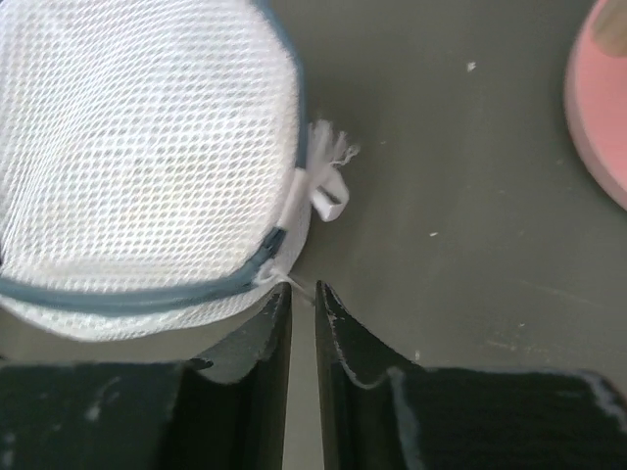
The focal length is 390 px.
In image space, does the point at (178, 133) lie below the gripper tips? No.
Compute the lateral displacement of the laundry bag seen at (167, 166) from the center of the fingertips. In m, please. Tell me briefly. My estimate is 0.053 m to the left.
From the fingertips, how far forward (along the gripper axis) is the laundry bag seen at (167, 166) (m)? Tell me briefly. Around 0.036 m forward.
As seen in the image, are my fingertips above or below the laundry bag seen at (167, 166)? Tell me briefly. The fingertips appear below the laundry bag seen at (167, 166) in the image.
